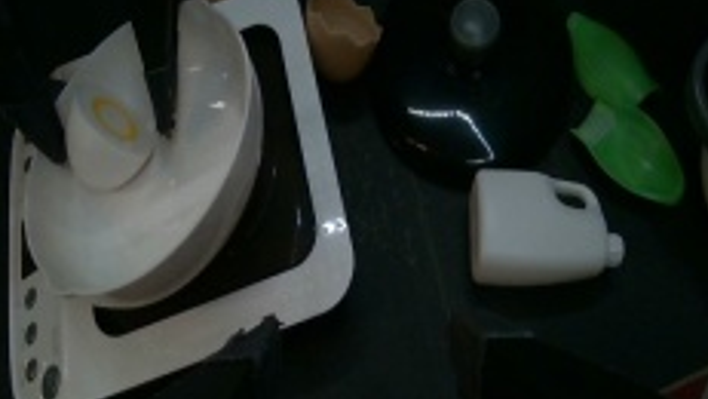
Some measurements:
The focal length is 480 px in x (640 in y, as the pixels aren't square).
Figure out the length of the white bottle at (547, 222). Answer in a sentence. I'd guess 0.066 metres.
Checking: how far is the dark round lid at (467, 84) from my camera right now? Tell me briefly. Looks like 0.278 metres.
